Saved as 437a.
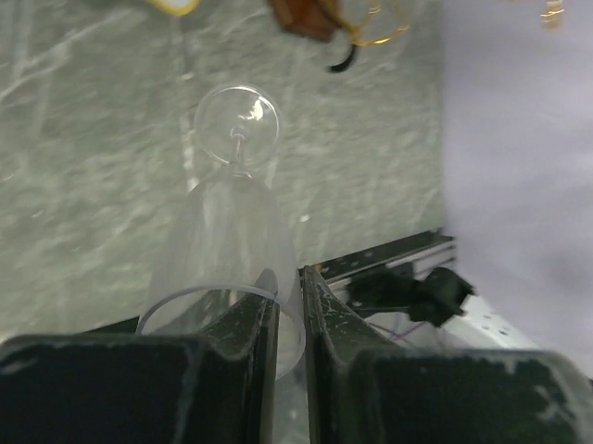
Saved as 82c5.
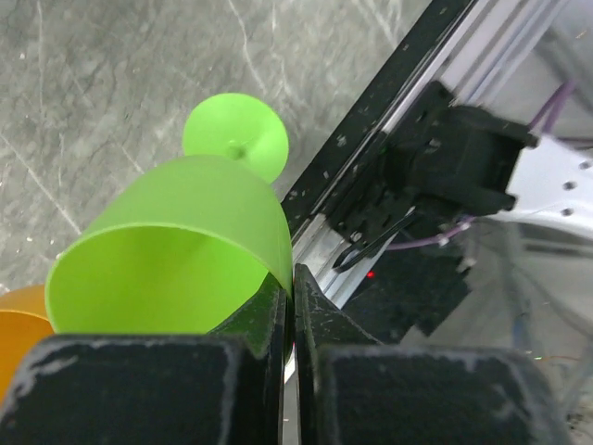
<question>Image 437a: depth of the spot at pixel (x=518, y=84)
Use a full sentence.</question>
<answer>The distance from the camera to the spot at pixel (x=518, y=84) is 27.8 in.</answer>
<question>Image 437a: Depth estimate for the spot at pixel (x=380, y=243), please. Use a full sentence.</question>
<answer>From the lens, the spot at pixel (x=380, y=243) is about 26.2 in away.</answer>
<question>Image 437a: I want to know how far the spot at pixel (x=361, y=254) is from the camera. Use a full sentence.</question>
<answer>The camera depth at the spot at pixel (x=361, y=254) is 25.1 in.</answer>
